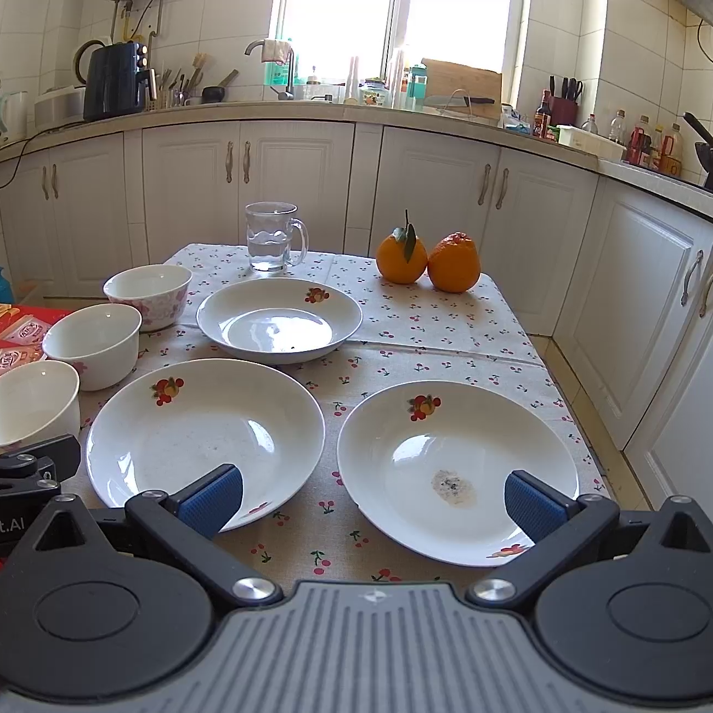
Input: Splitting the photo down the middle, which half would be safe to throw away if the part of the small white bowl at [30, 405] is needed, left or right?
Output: right
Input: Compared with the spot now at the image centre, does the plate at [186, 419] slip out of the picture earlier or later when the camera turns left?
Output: later
